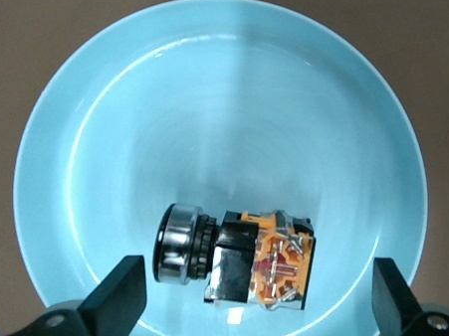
planar fingertip move to the orange switch	Left by 5 millimeters; up by 10 millimeters
gripper tip distance to the blue plate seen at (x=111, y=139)	96 millimeters
